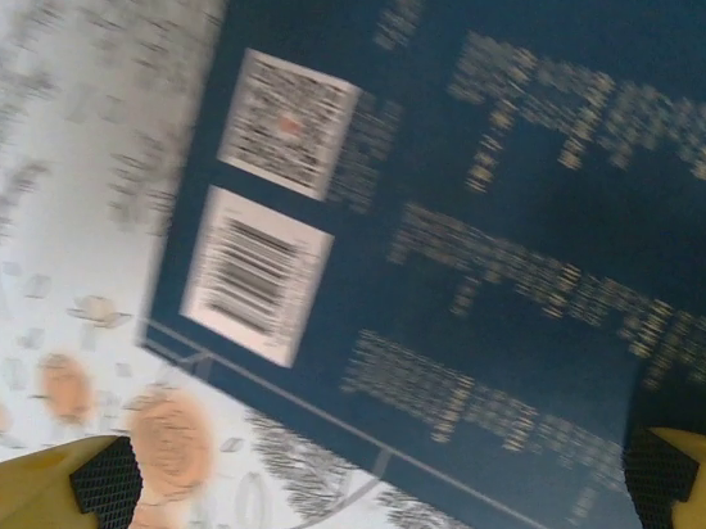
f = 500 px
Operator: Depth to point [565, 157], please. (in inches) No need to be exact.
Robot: 4 in
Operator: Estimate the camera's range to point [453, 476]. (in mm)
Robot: 106 mm
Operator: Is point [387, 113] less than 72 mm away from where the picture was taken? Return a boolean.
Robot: false
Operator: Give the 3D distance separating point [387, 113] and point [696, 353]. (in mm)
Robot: 73 mm
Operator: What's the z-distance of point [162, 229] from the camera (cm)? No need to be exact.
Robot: 13 cm
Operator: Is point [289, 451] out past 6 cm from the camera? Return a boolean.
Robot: true
